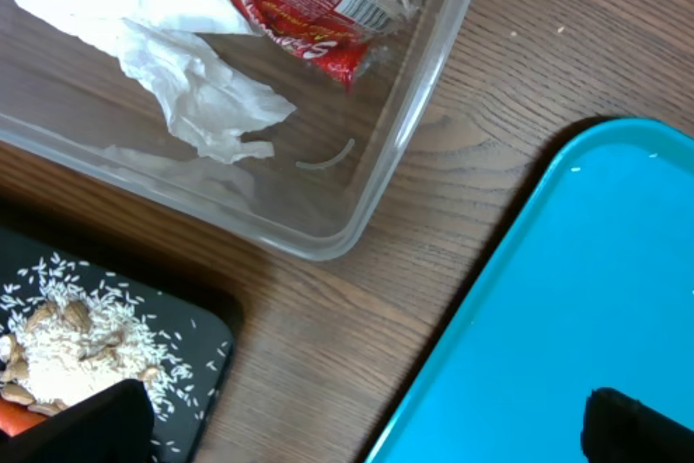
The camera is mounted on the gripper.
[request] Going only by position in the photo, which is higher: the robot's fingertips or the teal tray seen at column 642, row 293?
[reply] the teal tray seen at column 642, row 293
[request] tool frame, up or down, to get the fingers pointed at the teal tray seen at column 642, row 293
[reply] down
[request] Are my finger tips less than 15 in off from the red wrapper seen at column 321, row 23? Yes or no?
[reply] yes
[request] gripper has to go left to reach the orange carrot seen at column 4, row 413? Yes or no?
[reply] yes
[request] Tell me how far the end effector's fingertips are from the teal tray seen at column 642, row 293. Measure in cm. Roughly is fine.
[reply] 26
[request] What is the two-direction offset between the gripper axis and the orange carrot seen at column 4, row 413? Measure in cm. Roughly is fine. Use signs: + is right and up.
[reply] [-26, -18]
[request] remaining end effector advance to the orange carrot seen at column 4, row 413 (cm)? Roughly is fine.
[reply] 16
